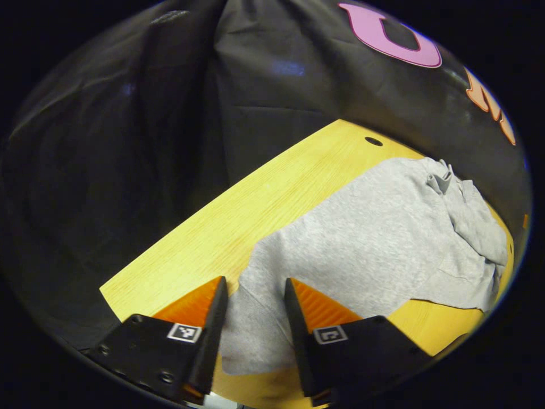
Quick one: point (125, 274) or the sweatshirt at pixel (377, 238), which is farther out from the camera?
sweatshirt at pixel (377, 238)

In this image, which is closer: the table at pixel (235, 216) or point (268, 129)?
table at pixel (235, 216)

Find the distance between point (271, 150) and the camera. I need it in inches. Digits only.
25.4

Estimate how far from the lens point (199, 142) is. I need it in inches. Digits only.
20.9

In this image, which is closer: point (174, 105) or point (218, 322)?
point (218, 322)

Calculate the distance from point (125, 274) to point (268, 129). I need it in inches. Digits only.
23.9

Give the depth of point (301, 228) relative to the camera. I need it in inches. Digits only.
7.2

